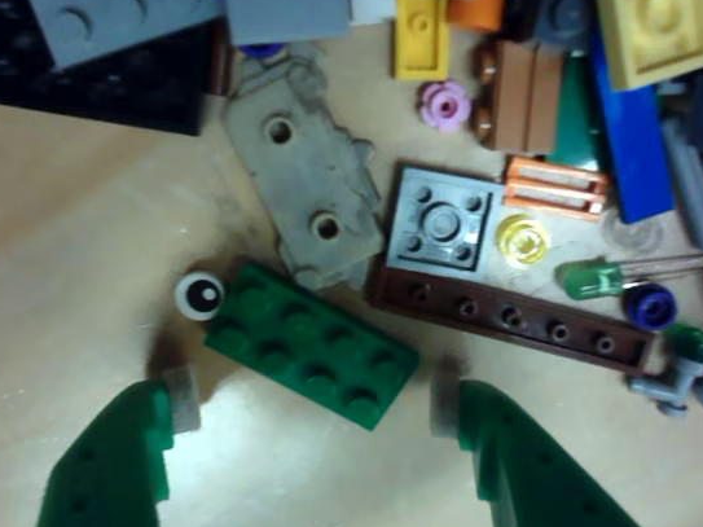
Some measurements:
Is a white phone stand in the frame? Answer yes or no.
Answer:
No.
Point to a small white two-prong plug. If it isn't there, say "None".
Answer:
None
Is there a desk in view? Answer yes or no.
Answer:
Yes.
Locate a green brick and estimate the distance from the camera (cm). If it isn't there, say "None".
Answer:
(312, 343), 8.3 cm
